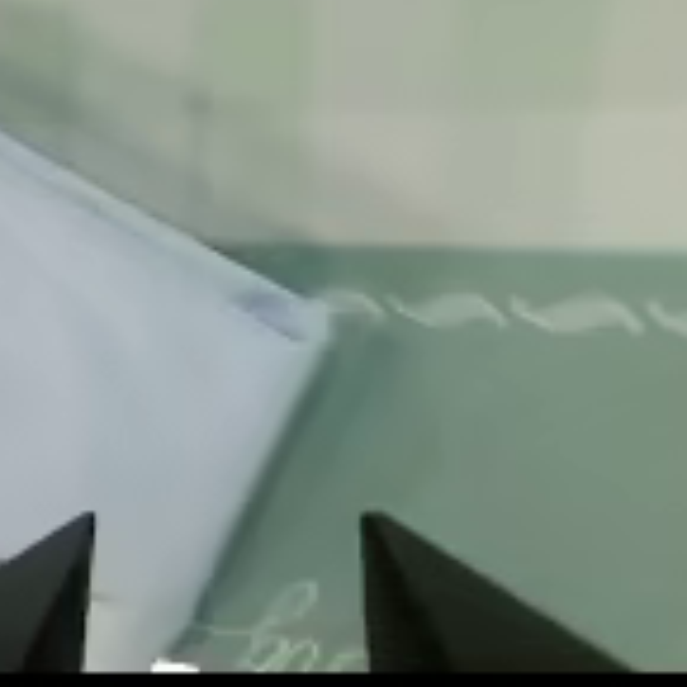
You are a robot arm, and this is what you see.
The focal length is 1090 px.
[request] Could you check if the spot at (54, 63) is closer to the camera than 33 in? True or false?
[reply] True
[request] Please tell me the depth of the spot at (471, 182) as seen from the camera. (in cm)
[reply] ~31.0 cm
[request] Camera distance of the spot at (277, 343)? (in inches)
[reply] ~13.4 in
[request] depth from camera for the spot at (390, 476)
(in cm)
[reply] ~33.7 cm
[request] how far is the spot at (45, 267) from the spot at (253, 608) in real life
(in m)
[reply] ~0.137 m
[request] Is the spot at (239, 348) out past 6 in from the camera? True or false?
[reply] True
